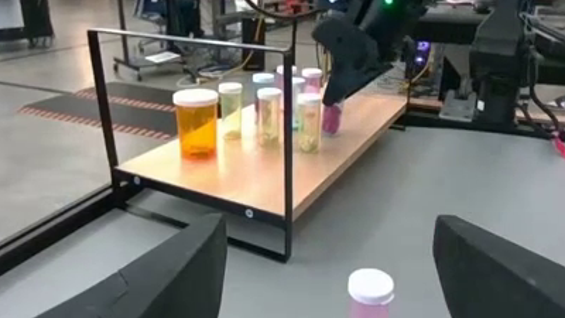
The forward offset of the small pink bottle near 331,118 from the gripper's fingertips along the gripper's axis is 0.435 metres.
